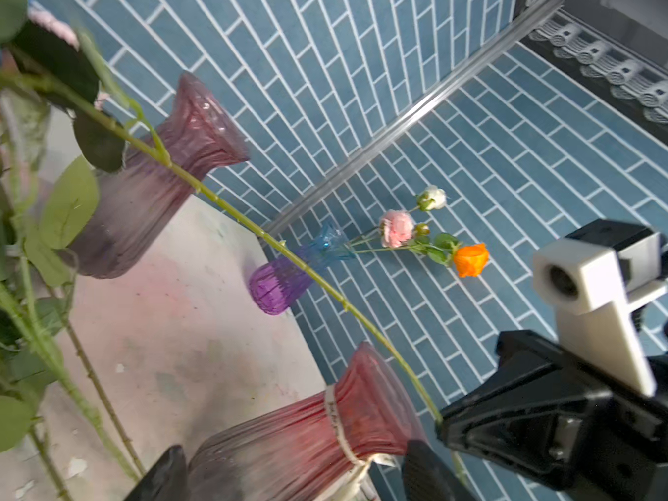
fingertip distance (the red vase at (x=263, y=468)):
23.5 centimeters
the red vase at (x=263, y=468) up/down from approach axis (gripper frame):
19.6 centimeters down
